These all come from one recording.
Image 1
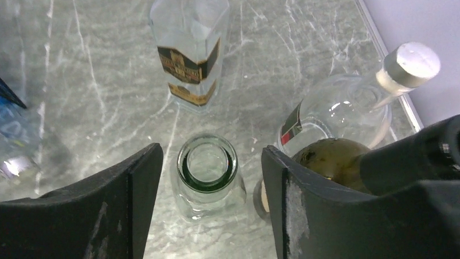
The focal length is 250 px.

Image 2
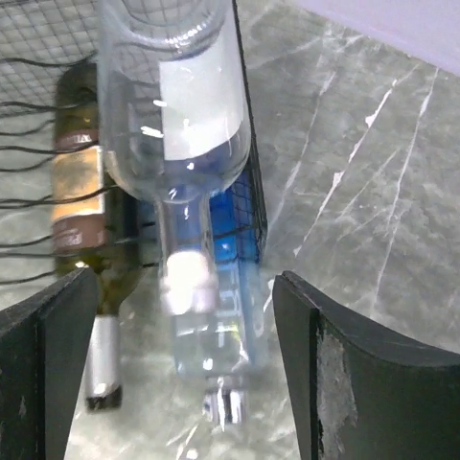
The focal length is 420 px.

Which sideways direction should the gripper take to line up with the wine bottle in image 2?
left
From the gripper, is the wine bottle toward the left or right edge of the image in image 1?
right
